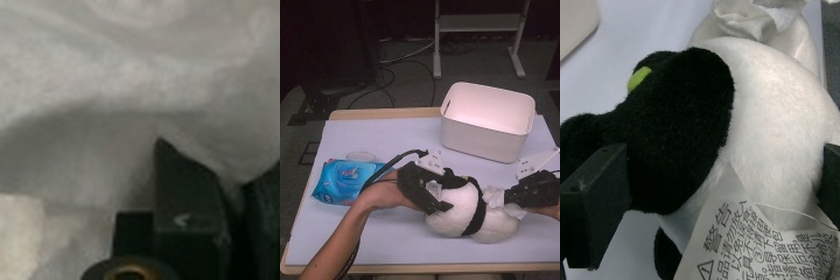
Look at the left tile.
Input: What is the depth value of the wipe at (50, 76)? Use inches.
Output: 3.3 in.
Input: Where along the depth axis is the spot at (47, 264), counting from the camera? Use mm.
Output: 99 mm.
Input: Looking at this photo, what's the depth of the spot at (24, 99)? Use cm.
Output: 8.3 cm.
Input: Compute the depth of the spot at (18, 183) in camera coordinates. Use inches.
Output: 3.7 in.
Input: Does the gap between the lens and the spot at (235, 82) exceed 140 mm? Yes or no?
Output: No.
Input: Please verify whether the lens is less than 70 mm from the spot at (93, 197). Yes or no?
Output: No.
